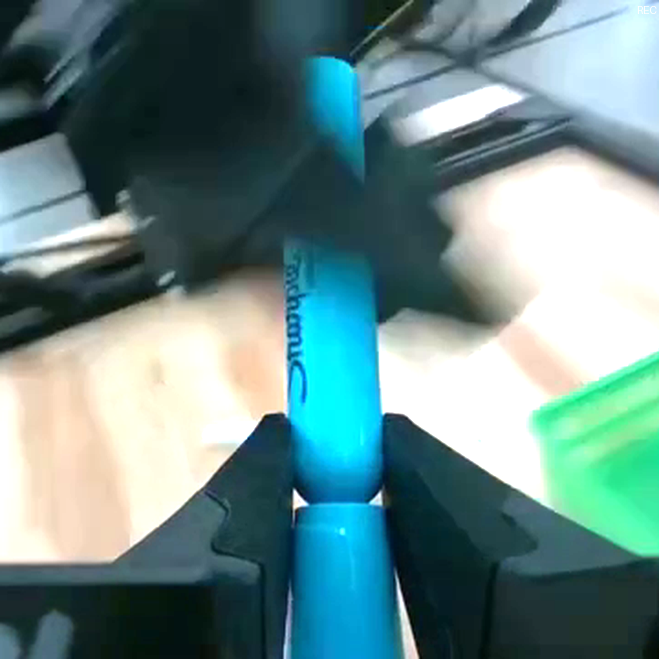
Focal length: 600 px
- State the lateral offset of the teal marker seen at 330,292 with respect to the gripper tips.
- Left: 1mm.
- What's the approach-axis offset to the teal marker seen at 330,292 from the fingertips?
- 6mm.
